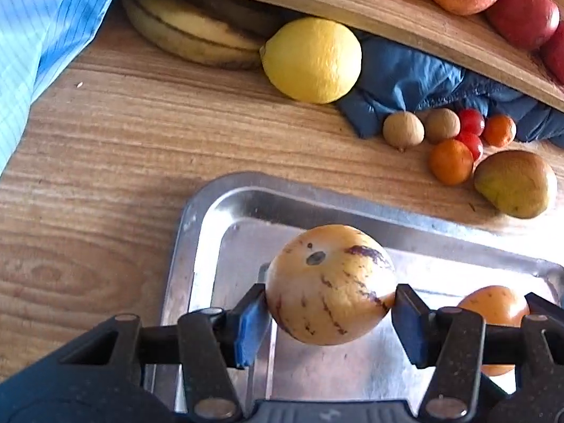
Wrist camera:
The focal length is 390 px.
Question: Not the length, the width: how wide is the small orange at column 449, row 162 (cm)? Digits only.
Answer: 3.3

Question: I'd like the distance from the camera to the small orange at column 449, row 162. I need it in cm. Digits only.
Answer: 27.0

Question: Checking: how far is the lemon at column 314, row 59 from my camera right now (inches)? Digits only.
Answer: 8.9

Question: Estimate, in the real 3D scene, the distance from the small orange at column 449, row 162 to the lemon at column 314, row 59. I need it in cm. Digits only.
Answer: 11.9

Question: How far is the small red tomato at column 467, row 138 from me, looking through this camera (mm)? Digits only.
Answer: 290

